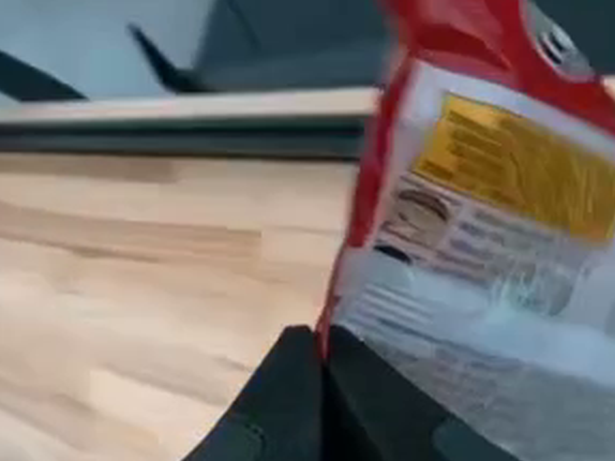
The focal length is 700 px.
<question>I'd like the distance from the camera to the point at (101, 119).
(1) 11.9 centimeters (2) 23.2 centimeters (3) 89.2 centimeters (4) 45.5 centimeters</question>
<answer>4</answer>
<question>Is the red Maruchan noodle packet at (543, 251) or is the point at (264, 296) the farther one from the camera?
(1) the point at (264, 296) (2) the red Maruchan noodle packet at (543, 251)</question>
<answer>1</answer>
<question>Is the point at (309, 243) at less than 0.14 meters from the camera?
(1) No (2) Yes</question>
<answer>1</answer>
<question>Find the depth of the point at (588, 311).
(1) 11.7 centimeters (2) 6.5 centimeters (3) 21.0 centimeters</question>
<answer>1</answer>
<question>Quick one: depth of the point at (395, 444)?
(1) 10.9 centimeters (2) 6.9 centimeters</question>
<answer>2</answer>
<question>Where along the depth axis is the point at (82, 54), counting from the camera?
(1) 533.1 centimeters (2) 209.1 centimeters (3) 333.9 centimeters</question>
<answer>2</answer>
